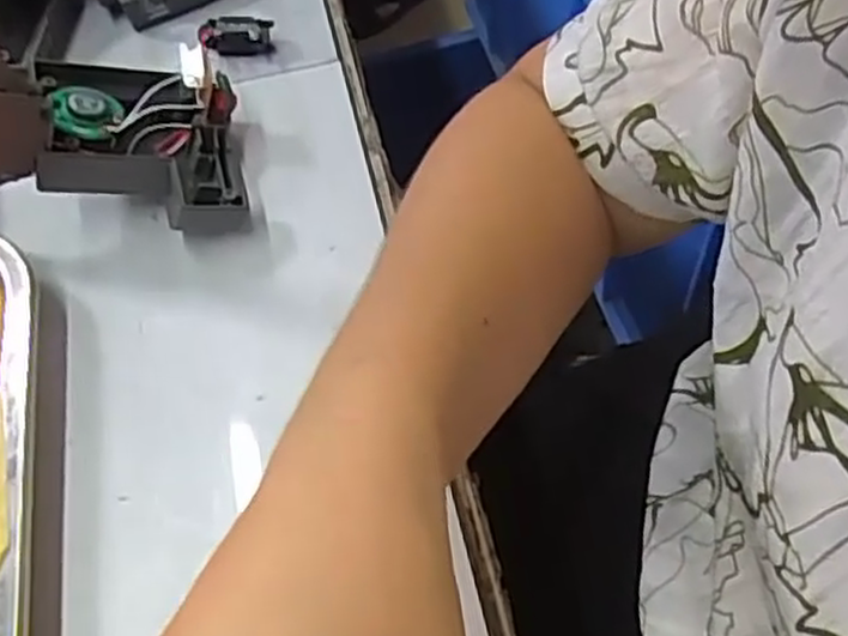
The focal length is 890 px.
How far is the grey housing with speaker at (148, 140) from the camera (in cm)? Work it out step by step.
Edge pixels: (34, 171), (242, 171)
True size ≈ 8.4 cm
Size in pixels = 242 - 34 = 208 px
Depth = focal length · true size / size in pixels = 890 · 8.4 / 208 = 35.9 cm
